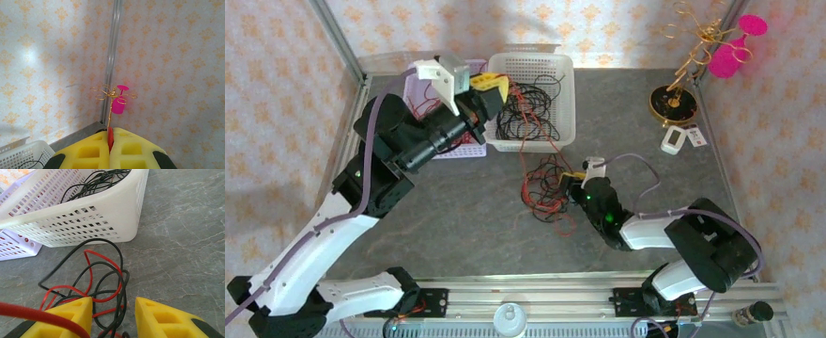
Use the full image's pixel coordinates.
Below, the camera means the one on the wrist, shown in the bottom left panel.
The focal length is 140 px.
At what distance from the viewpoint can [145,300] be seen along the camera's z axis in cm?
8.4

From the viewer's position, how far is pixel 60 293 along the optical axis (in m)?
0.210

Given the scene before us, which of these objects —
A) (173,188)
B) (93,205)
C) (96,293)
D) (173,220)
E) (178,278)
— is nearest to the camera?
(93,205)

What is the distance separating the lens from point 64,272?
0.768 ft

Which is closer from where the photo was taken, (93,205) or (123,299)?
(93,205)

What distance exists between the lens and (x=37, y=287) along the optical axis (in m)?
0.238

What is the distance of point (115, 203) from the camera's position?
0.426ft

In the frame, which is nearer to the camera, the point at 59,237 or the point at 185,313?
the point at 185,313

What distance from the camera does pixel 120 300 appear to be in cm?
15.5

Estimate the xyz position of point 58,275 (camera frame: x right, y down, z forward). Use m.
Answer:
(-0.097, 0.039, 0.237)

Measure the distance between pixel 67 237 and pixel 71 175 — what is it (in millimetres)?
246

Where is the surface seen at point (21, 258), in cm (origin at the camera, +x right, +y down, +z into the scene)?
(-22.0, 1.5, 32.2)

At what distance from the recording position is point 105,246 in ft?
0.764

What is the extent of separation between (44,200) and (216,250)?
1.079 ft

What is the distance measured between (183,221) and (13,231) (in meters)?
0.265

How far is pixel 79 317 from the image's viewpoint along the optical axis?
0.065 m

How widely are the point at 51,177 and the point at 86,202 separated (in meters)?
0.274
